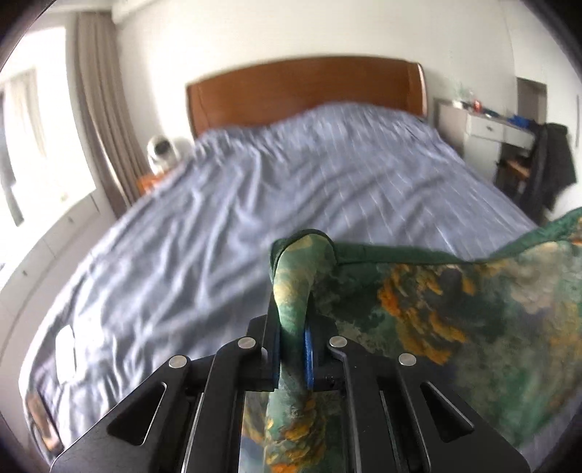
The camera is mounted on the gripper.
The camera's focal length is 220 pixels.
Between the spot at (482, 252) and the spot at (350, 67), the more distant from the lens is the spot at (350, 67).
Taking depth into account, the spot at (207, 90) and the spot at (350, 67) are 3.4 feet apart.
Between the spot at (175, 185) and the spot at (351, 91), the distance is 4.2 feet.
From the look of it, the spot at (207, 90) is 4.3 feet from the camera.
In this image, the depth of the spot at (175, 185) is roughly 3.0 feet.
